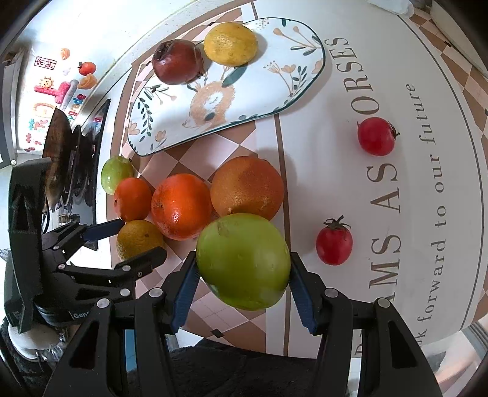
Q: Check whether the width of the smooth green fruit is under 7 cm.
A: Yes.
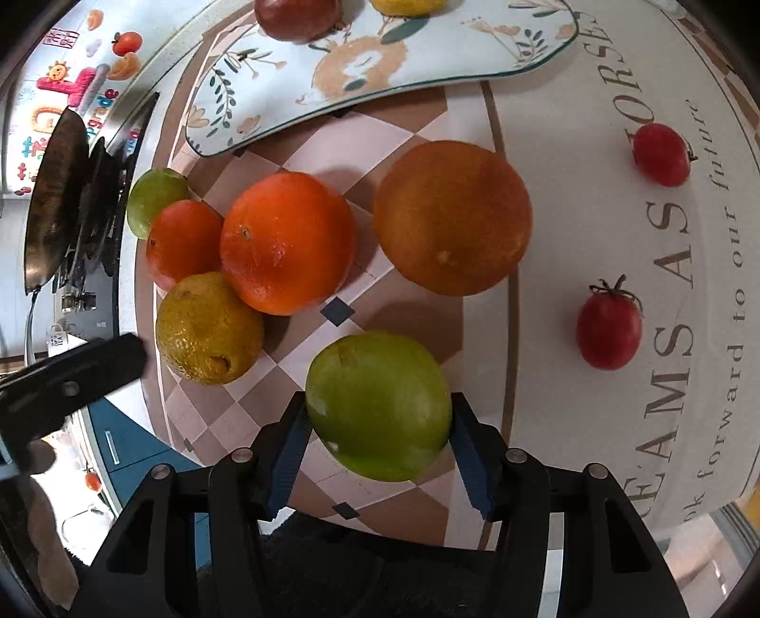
Q: Check whether the width of the green fruit is under 3 cm.
A: No.
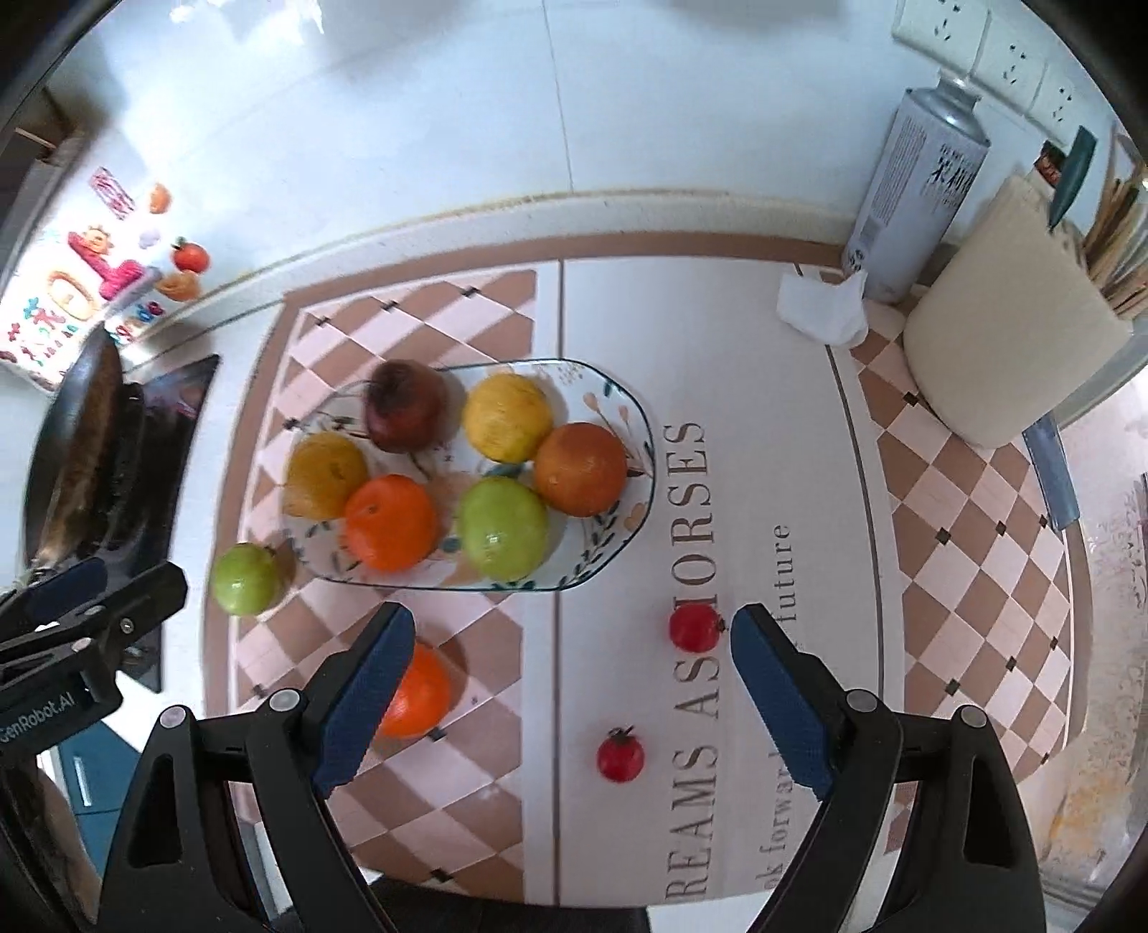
Q: Check whether the width of the green apple is under 4 cm.
A: No.
